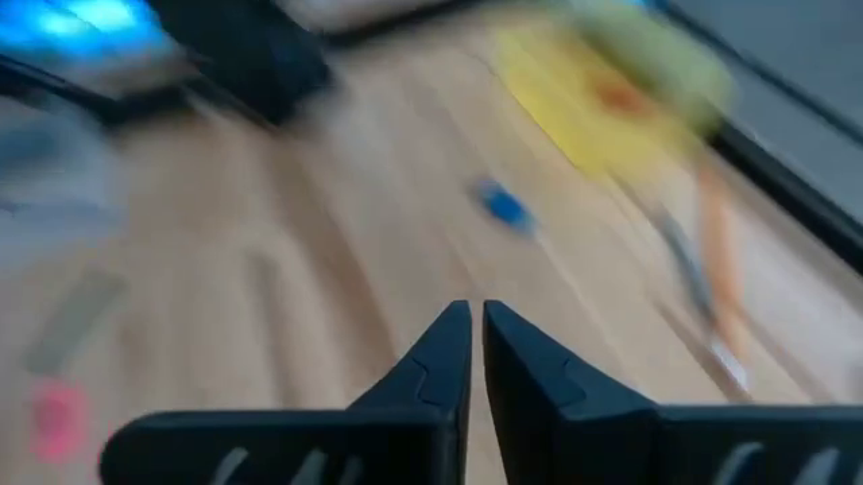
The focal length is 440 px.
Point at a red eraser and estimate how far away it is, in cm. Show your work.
Position in the image: (58, 402)
Edges: (34, 421), (85, 421)
Apparent size = 85 - 34 = 51 px
True size ≈ 3.7 cm
Distance from the camera = focal length * true size / apparent size = 440 * 3.7 / 51 = 31.9 cm
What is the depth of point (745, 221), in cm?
34.2
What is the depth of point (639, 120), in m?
0.411
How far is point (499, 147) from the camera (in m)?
0.413
